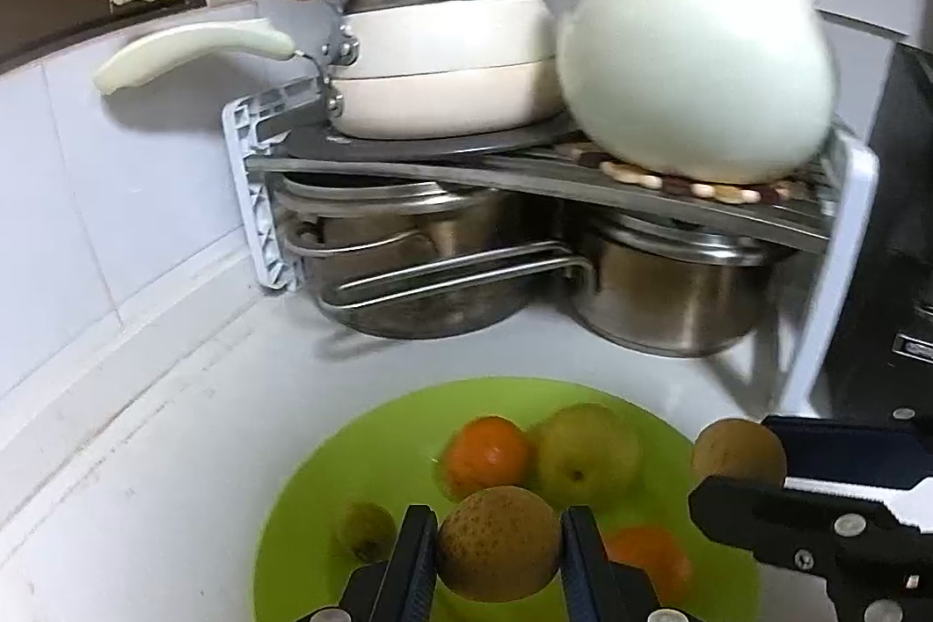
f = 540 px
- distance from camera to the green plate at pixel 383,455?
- 27.4cm
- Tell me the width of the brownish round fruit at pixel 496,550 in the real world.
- 2.5cm
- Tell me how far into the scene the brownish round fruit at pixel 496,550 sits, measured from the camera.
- 10.6cm
